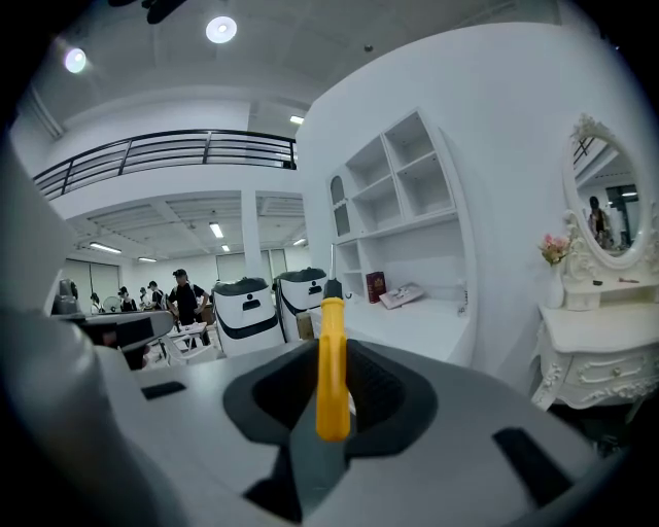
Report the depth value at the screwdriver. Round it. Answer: 10 cm
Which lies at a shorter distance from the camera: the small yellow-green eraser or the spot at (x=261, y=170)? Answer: No small yellow-green eraser in this image
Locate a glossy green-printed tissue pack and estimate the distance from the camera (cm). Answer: Not found
